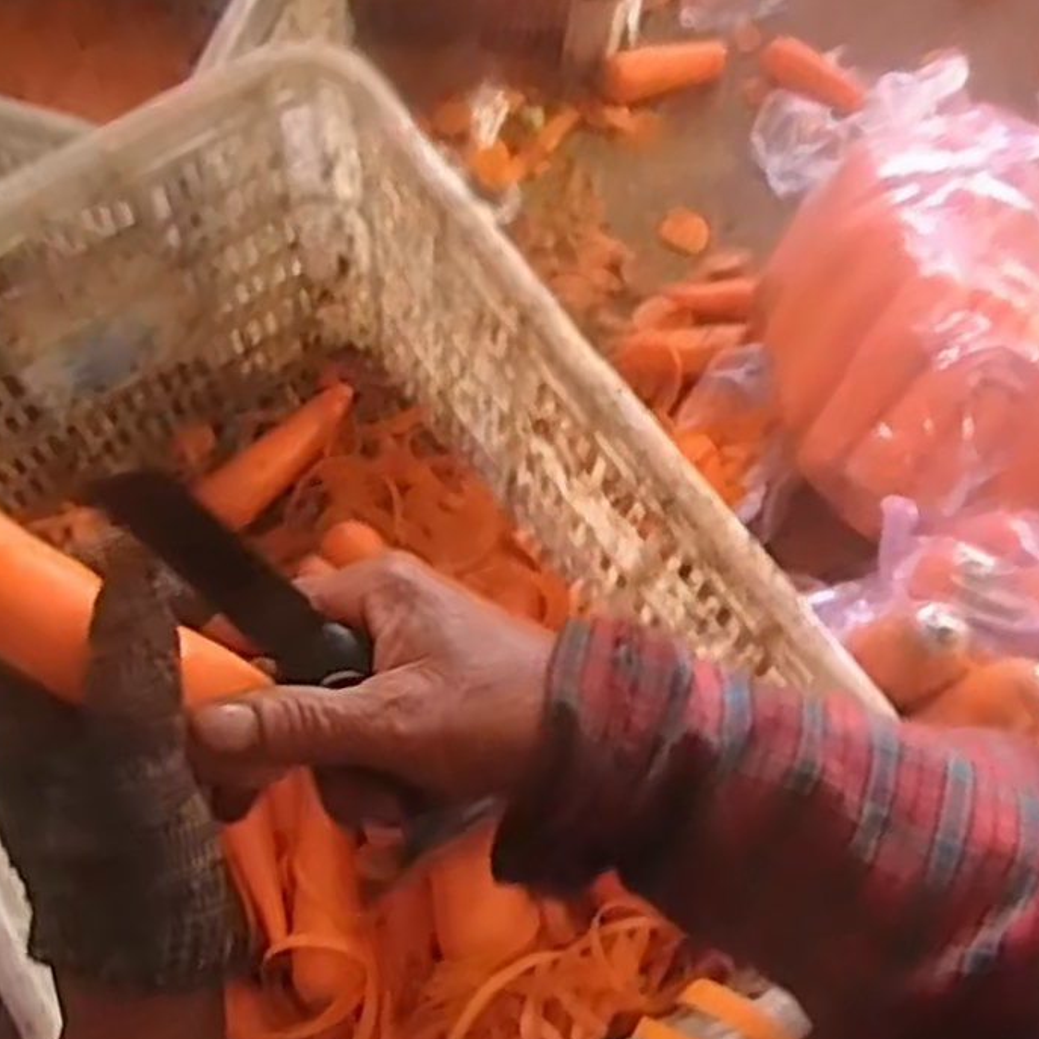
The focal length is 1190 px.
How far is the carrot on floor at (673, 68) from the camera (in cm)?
102.8
